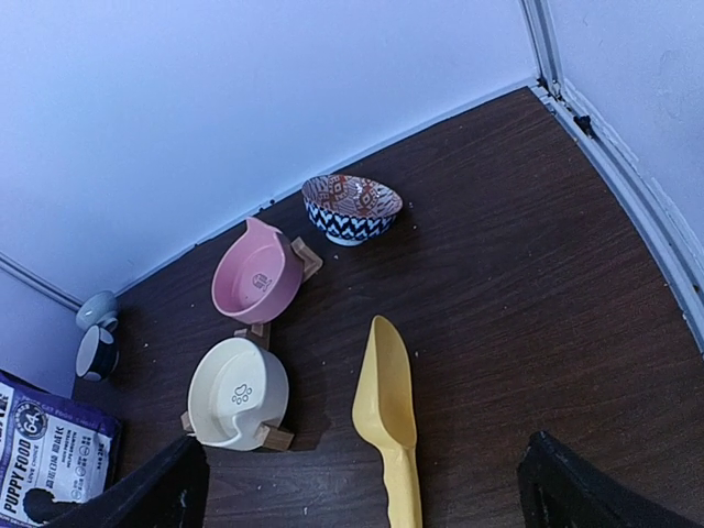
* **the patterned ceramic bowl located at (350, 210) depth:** 0.481 m
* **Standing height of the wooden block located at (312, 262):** 0.046 m
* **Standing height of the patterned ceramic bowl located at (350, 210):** 0.094 m
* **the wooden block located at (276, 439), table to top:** 0.045 m
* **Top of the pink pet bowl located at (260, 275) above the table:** 0.065 m
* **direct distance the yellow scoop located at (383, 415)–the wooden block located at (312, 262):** 0.230 m
